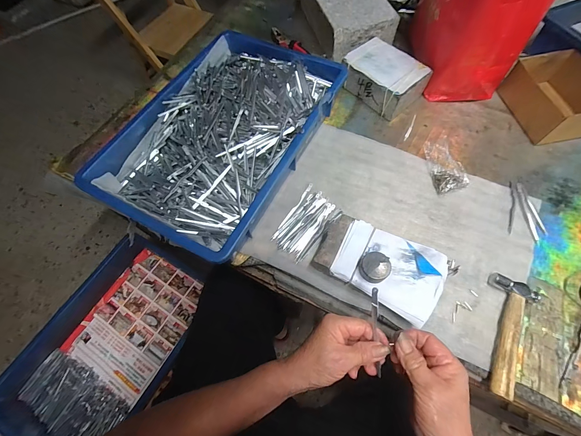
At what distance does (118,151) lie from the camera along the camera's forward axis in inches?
17.67

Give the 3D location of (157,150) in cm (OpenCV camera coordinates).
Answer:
(-23.5, -11.8, 48.0)

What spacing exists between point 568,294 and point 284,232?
0.419m

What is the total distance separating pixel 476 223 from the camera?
17.23 inches

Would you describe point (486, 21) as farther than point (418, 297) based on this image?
Yes

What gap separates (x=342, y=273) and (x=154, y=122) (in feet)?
1.334

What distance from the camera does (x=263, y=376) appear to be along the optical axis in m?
0.292

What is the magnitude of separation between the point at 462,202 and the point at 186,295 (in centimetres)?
61.9

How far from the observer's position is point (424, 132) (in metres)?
0.518

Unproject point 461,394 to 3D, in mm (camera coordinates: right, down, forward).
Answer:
(161, 166, 257)

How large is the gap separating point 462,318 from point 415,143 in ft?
1.006

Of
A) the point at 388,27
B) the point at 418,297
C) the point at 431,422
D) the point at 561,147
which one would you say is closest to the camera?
the point at 431,422

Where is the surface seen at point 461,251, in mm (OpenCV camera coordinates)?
(264, 51, 420)

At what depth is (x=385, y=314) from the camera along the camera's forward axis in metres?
0.378

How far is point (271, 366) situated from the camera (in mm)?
297

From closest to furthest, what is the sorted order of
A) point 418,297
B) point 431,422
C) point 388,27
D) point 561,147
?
point 431,422
point 418,297
point 561,147
point 388,27

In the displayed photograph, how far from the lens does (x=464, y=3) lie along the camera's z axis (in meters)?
0.407

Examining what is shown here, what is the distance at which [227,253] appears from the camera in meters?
0.364

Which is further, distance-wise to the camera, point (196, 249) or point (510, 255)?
point (510, 255)

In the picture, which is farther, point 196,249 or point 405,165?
point 405,165

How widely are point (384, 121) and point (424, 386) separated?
1.483ft

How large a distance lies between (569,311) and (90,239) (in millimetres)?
1282

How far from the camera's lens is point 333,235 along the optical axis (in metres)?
0.401
